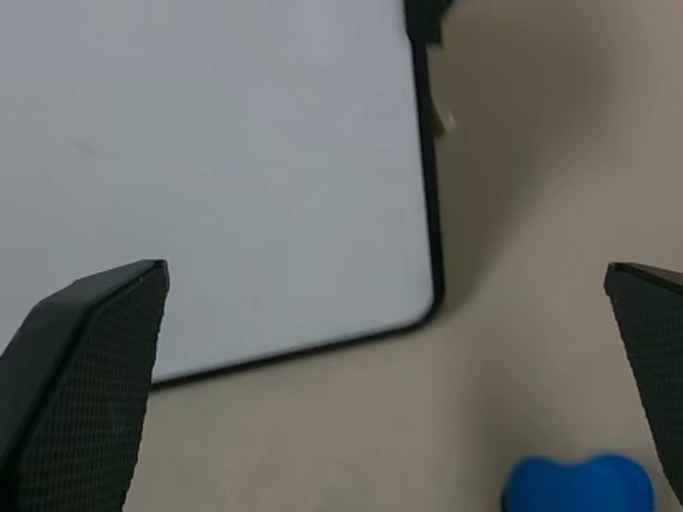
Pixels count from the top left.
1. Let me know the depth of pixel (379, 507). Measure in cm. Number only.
18.3
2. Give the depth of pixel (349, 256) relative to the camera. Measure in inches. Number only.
7.5
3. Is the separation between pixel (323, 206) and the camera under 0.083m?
no
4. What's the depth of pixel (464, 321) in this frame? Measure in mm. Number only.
203
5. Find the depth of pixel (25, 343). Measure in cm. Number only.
6.8
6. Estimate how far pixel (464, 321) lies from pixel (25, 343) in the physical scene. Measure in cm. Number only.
15.3
